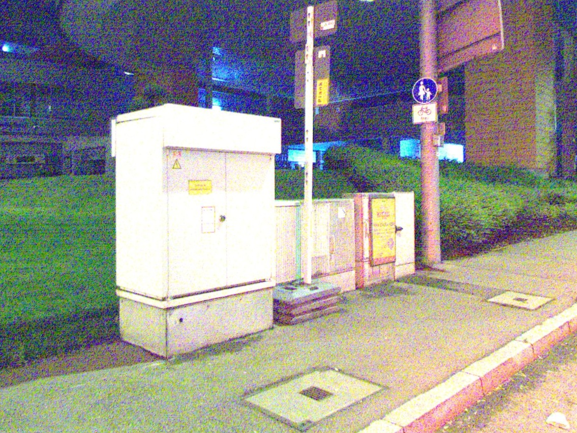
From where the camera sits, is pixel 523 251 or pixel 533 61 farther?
pixel 533 61

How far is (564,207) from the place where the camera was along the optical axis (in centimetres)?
1805

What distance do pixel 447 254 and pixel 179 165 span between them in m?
6.64

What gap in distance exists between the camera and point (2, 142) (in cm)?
5998

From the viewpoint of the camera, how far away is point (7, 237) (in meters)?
6.23

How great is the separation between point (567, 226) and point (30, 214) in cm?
1404

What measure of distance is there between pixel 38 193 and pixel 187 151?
7776mm

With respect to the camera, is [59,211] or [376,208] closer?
[376,208]

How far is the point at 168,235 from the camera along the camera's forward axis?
3.80 meters

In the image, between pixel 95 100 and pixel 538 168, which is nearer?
pixel 538 168

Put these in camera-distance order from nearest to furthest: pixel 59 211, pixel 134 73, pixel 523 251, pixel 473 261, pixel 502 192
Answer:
pixel 59 211 < pixel 473 261 < pixel 523 251 < pixel 502 192 < pixel 134 73

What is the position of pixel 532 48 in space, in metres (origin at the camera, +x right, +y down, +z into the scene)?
(11.47, -7.71, 25.23)

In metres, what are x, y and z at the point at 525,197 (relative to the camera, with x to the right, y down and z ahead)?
(6.18, -0.53, 14.30)

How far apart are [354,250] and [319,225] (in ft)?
2.73

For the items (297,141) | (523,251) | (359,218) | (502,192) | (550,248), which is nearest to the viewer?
(359,218)

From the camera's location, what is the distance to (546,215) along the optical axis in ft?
53.6

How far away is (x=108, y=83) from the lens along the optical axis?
50789 millimetres

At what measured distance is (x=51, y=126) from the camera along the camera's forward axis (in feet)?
153

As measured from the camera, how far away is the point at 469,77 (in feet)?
89.0

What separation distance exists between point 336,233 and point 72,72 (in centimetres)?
4916

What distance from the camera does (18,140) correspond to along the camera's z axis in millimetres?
54709

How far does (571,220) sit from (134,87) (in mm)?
40422

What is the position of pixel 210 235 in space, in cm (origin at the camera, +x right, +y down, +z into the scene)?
(-65, 15, 414)
